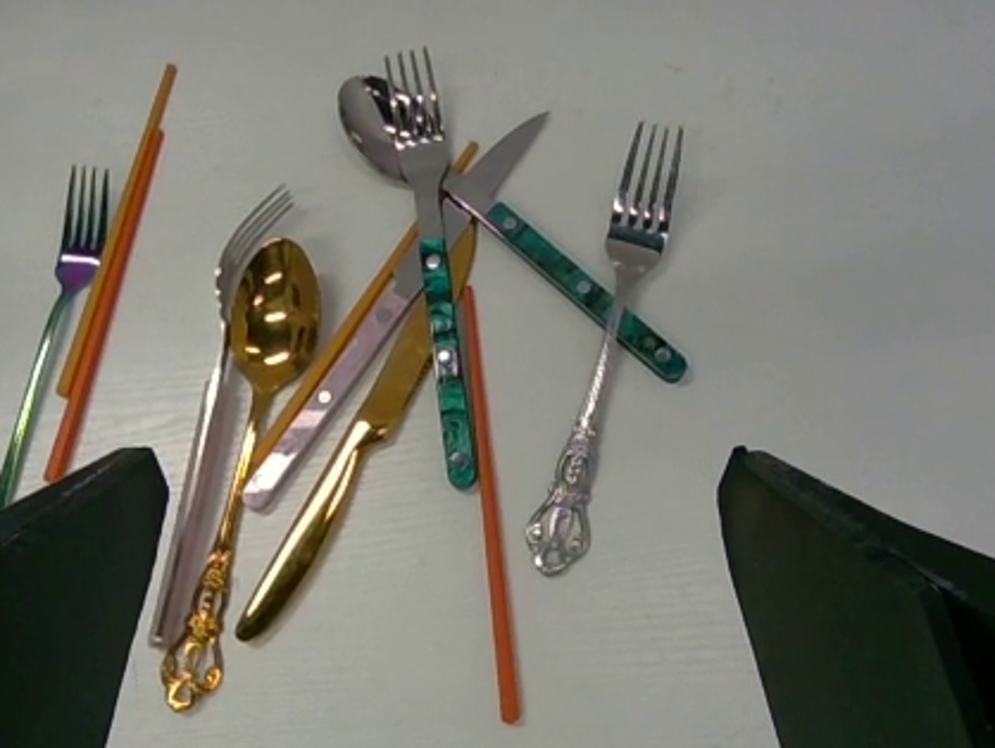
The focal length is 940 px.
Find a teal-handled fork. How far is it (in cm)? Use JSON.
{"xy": [439, 320], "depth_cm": 41.4}
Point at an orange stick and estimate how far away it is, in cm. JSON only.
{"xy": [486, 510], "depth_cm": 39.0}
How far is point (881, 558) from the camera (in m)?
0.094
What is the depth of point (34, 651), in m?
0.105
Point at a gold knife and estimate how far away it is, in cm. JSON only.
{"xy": [348, 477], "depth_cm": 40.1}
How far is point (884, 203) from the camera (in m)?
0.421
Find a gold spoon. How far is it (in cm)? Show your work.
Pixel: (263, 320)
Opposite edges: (201, 696), (290, 242)
Apparent span = √((290 - 201)² + (696 - 242)²) = 463 px
Physical span ≈ 19.4 cm
Distance from the camera = focal length · physical span / apparent span = 940 · 19.4 / 463 = 39.4 cm
